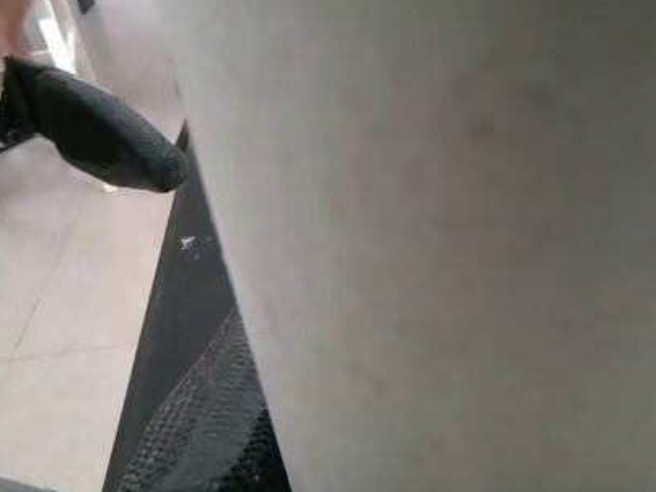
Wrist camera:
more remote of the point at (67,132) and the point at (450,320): point at (67,132)
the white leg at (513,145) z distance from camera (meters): 0.04
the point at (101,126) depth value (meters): 0.22
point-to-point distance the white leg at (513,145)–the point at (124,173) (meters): 0.19
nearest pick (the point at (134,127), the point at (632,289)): point at (632,289)
